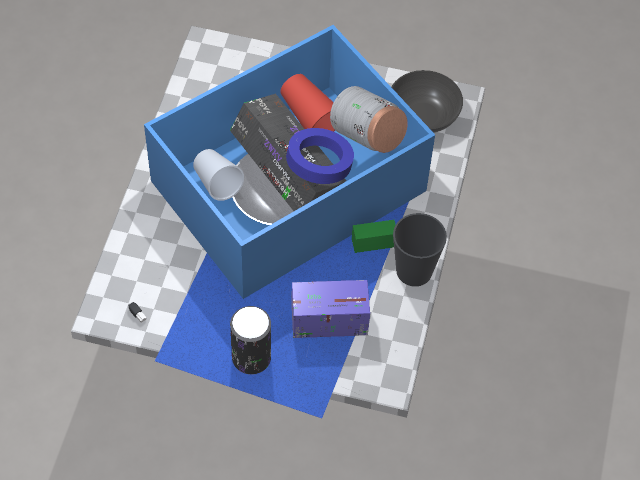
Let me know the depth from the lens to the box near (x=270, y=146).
Somewhere near 2.51 m.
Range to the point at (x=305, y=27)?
Roughly 3.87 m.
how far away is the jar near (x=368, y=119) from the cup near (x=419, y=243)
I'd say 0.24 m.
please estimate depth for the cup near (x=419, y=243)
2.52 m, roughly.
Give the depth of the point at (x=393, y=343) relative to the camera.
2.45 m or so.
